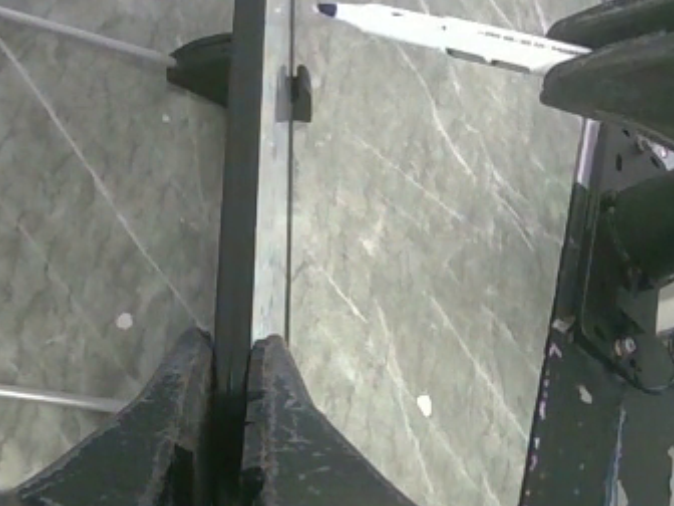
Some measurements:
(1) For this photo, is the spot at pixel <346, 93> or the spot at pixel <121, 149> closer to the camera?
Solution: spot at pixel <121, 149>
(2) For this photo, is the spot at pixel <418, 177> or the spot at pixel <333, 420> closer to the camera?
Solution: spot at pixel <333, 420>
(3) For this photo, is the spot at pixel <321, 31> or the spot at pixel <618, 137> closer to the camera?
Solution: spot at pixel <321, 31>
